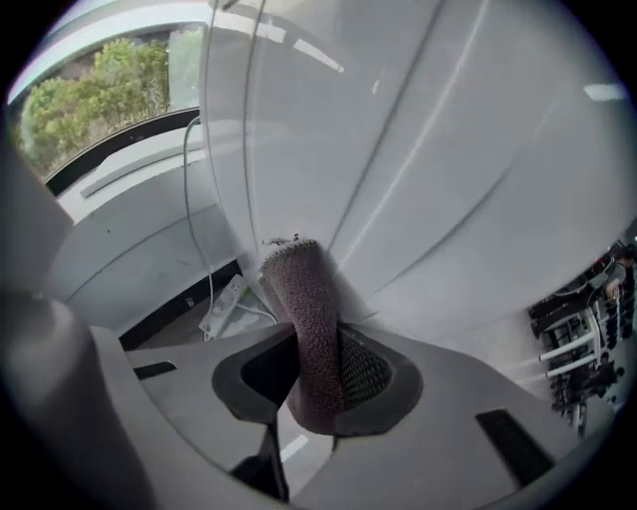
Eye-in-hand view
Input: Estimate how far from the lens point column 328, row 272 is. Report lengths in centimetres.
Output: 10.5
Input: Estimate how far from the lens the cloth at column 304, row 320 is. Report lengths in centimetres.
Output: 9.1
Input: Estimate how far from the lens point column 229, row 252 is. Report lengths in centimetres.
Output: 37.2
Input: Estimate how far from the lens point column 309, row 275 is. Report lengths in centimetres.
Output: 9.6
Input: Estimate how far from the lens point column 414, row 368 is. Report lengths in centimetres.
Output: 5.0
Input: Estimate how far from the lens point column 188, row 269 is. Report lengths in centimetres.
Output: 29.6
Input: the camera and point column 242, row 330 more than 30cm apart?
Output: Yes
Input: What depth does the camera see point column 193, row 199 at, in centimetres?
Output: 21.5
